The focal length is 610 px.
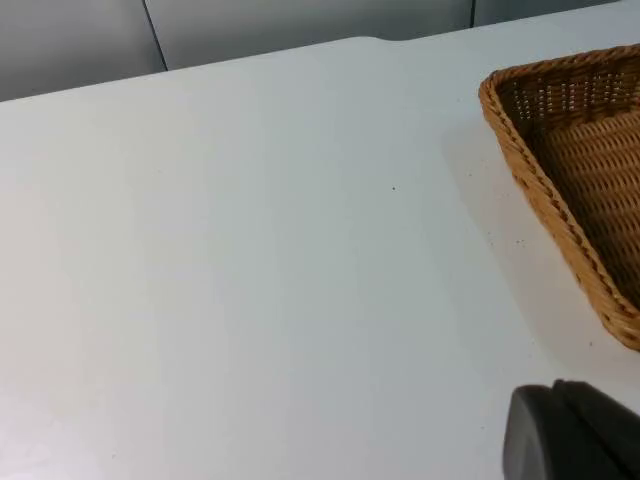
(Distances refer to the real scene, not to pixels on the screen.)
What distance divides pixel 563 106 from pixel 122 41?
0.54m

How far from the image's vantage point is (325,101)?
2.216ft

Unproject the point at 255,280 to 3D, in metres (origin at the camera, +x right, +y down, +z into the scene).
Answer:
(-0.058, 0.025, 0.519)

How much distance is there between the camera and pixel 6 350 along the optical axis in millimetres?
505

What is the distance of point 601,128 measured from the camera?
0.58 m

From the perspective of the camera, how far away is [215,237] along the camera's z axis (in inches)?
21.92

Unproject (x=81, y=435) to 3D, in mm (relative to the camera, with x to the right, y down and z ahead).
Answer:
(-175, 134, 448)

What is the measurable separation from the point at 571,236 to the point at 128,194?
41.0cm

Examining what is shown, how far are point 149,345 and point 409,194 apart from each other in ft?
0.86

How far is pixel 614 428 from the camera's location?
0.10 metres

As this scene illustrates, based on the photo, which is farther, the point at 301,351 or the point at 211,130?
the point at 211,130

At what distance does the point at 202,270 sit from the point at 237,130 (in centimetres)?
19.3

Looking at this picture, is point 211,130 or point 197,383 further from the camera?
point 211,130

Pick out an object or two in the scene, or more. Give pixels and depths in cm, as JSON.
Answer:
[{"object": "woven basket", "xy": [560, 170], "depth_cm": 54.9}]

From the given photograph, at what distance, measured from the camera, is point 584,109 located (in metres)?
0.57

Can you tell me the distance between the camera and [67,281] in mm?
546

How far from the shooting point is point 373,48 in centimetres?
73.5
